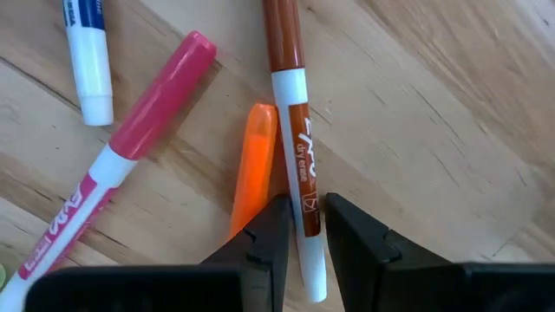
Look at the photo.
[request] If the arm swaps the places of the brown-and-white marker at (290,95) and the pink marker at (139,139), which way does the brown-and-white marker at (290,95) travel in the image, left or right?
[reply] left
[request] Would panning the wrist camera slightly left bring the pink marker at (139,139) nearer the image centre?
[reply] yes
